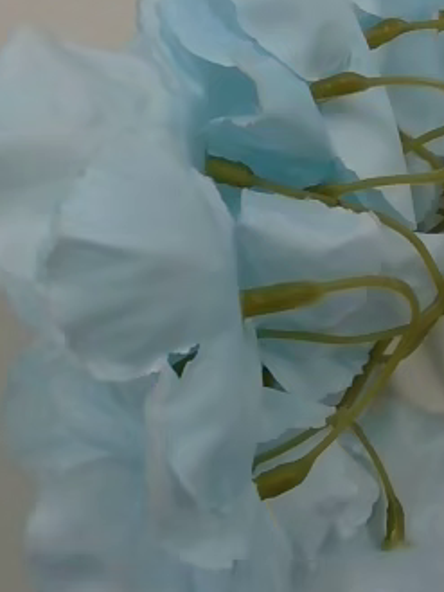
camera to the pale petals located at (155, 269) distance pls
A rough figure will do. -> It's about 8 centimetres away.
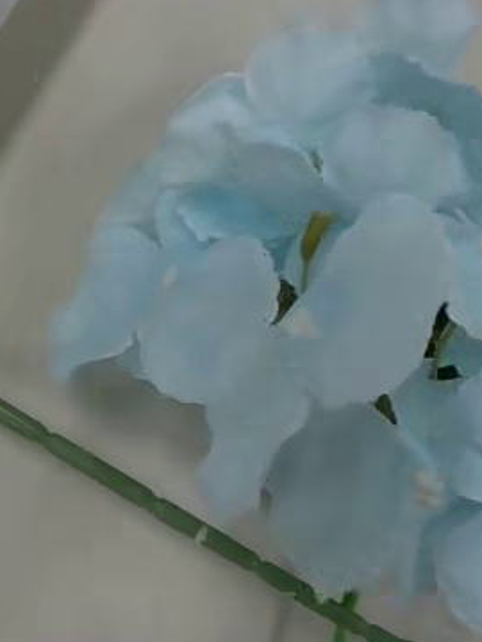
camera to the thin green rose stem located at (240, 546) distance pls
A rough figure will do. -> It's about 20 centimetres away.
